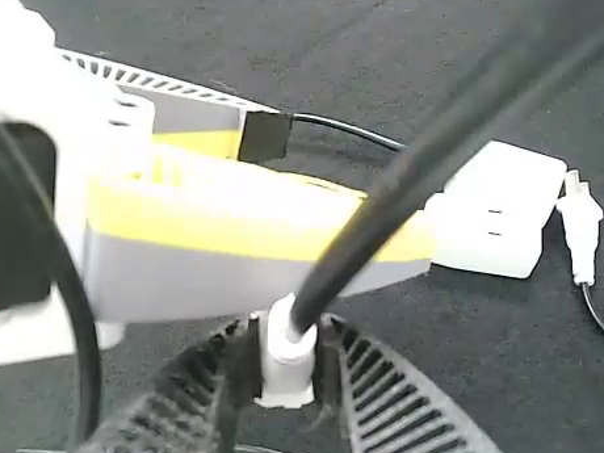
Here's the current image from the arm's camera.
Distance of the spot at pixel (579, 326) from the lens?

24.6 cm

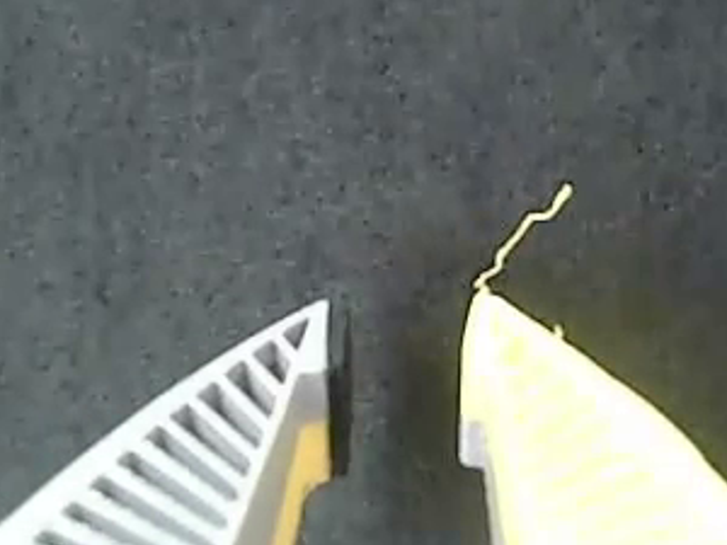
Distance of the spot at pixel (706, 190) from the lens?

12.9 cm

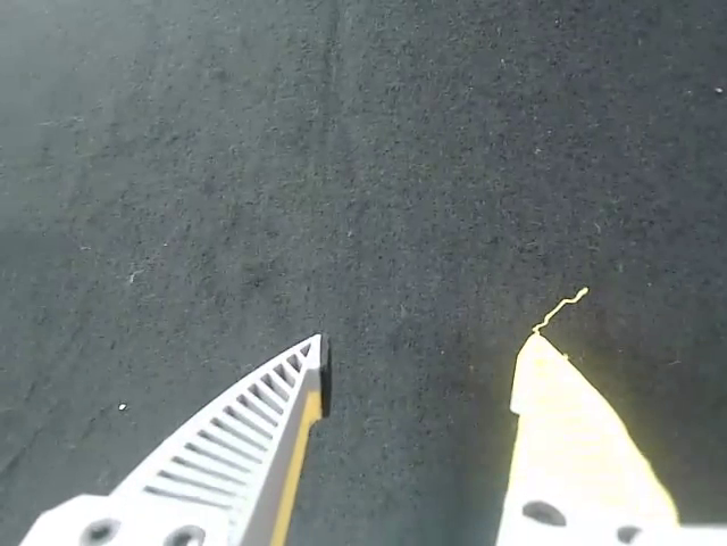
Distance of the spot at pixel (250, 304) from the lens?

19.5 cm

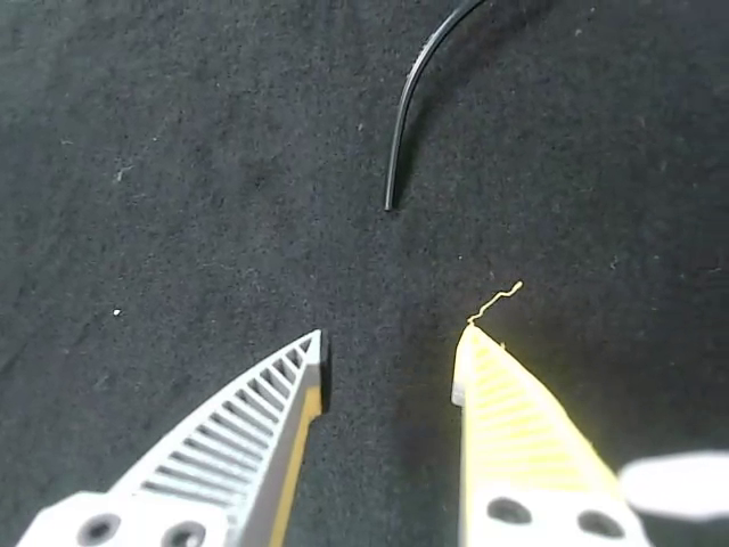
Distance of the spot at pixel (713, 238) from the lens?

13.9 cm

